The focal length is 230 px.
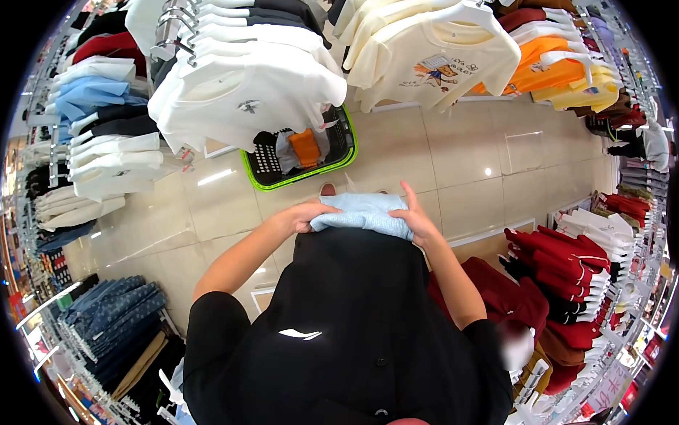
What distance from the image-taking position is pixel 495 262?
3.894 ft

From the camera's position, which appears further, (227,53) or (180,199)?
(180,199)

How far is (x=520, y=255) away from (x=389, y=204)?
2.972ft

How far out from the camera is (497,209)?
4.744ft

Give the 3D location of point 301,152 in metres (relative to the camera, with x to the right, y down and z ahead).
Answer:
(-0.232, -0.367, 1.321)

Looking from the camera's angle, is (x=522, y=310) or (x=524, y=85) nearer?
(x=522, y=310)

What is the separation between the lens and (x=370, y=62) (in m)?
0.42

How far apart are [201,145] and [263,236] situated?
0.36 metres

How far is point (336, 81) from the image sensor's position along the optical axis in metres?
0.42

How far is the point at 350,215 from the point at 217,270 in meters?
0.29

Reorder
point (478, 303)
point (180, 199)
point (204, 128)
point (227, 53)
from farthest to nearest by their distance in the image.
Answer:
point (180, 199) > point (204, 128) > point (478, 303) > point (227, 53)

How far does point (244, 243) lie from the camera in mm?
413

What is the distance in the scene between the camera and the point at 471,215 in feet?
4.77

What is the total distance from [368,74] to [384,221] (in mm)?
359

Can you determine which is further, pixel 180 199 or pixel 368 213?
pixel 180 199

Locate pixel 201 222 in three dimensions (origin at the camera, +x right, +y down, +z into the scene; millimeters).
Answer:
(-1093, 70, 1529)

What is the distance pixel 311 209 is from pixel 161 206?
1.83m

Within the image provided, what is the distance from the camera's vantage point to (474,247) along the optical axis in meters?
1.38

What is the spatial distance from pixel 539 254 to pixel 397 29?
89.3 cm

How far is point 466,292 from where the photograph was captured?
15.44 inches

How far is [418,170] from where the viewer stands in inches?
56.76

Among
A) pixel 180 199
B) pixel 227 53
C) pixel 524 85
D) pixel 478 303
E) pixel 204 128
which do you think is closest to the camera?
pixel 227 53

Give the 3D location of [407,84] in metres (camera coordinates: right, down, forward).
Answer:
(0.224, -0.433, 0.640)
